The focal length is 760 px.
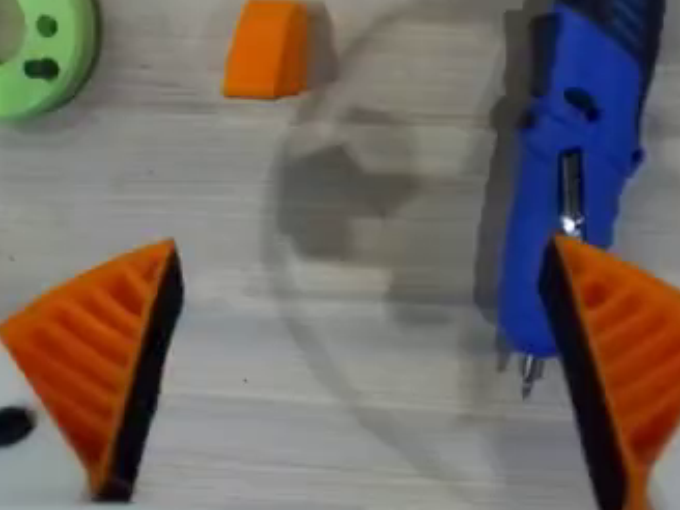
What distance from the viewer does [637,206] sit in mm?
358

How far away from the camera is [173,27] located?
357mm

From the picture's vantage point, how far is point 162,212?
379 millimetres

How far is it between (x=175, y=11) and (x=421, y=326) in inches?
7.65

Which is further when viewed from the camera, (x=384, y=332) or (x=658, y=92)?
(x=384, y=332)

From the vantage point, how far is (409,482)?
404mm

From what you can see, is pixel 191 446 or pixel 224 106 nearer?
pixel 224 106

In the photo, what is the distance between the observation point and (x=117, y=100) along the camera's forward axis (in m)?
0.37

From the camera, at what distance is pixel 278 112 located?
362 mm

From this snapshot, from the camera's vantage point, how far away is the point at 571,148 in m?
0.31

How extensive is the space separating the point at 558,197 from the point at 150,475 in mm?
261

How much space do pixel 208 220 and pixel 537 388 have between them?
18.6cm

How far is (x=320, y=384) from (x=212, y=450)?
2.77 inches

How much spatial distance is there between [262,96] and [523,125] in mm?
121

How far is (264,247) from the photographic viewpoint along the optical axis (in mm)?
379

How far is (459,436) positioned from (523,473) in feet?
0.13

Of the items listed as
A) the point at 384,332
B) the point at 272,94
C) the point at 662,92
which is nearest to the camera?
the point at 272,94

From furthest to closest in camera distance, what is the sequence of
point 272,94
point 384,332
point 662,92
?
point 384,332, point 662,92, point 272,94

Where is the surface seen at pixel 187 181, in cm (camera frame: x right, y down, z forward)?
(-7.5, -3.7, 37.4)

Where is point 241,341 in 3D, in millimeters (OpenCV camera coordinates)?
(-51, 44, 392)

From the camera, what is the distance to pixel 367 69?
13.93 inches

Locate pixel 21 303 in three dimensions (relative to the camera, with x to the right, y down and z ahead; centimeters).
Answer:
(-16.6, 2.5, 39.8)

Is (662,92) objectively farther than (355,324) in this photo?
No
